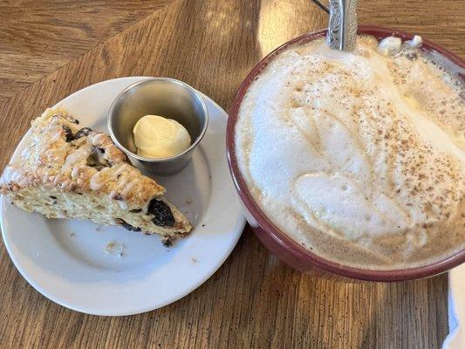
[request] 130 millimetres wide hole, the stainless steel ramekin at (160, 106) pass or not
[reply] Yes
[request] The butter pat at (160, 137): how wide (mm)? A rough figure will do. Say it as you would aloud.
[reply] Thirty-five millimetres
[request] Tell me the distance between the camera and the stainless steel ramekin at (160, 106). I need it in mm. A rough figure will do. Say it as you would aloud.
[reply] Four hundred fifty-two millimetres
